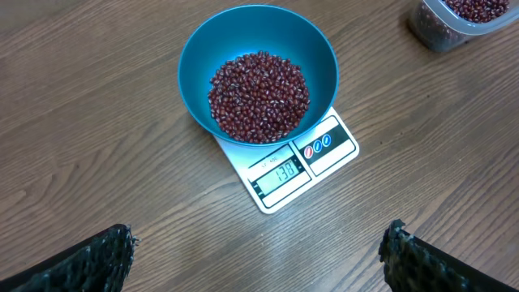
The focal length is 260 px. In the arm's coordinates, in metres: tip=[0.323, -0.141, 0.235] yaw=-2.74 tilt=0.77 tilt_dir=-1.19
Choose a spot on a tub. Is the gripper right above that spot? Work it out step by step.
Tub: pixel (454, 19)
Where the gripper would land: (254, 235)
Error right in the picture ≈ 0.254 m
Error up in the picture ≈ 0.268 m
Picture right, in the arm's axes = (cos(yaw), sin(yaw)) = (cos(-2.74), sin(-2.74)) = (-0.920, -0.391)
Picture up, in the arm's axes = (-sin(yaw), cos(yaw)) = (0.391, -0.920)
Move = error right * picture right + error up * picture up = 0.254 * (-0.920, -0.391) + 0.268 * (0.391, -0.920) = (-0.129, -0.346) m
Target = tip + move = (0.323, -0.141) + (-0.129, -0.346) = (0.194, -0.487) m
Length of the move = sqrt((-0.129)^2 + (-0.346)^2) = 0.369 m
Lined up (within 0.02 m)? 0.369 >= 0.02, so no
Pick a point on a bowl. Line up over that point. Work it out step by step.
Bowl: pixel (195, 56)
Where the gripper would land: (254, 235)
Error right in the picture ≈ -0.072 m
Error up in the picture ≈ 0.192 m
Picture right, in the arm's axes = (cos(yaw), sin(yaw)) = (cos(-2.74), sin(-2.74)) = (-0.920, -0.391)
Picture up, in the arm's axes = (-sin(yaw), cos(yaw)) = (0.391, -0.920)
Move = error right * picture right + error up * picture up = -0.072 * (-0.920, -0.391) + 0.192 * (0.391, -0.920) = (0.141, -0.148) m
Target = tip + move = (0.323, -0.141) + (0.141, -0.148) = (0.464, -0.289) m
Length of the move = sqrt(0.141^2 + (-0.148)^2) = 0.204 m
Already lined up (within 0.02 m)? 0.204 >= 0.02, so no
